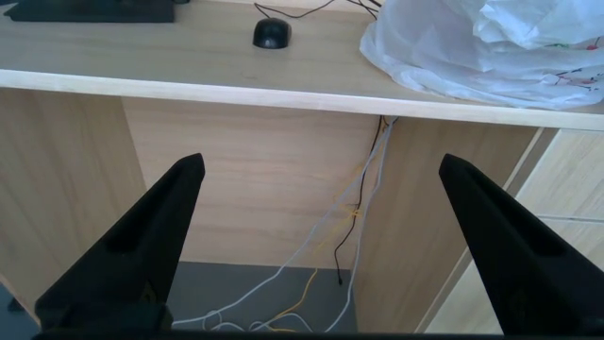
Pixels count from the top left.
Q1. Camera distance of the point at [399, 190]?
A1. The depth of the point at [399, 190] is 0.734 meters.

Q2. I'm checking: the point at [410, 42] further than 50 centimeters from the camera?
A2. No

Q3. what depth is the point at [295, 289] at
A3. Seen from the camera, the point at [295, 289] lies at a depth of 1.136 meters.

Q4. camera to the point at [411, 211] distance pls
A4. The distance from the camera to the point at [411, 211] is 0.668 meters.

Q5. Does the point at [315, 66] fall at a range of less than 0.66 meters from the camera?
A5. Yes

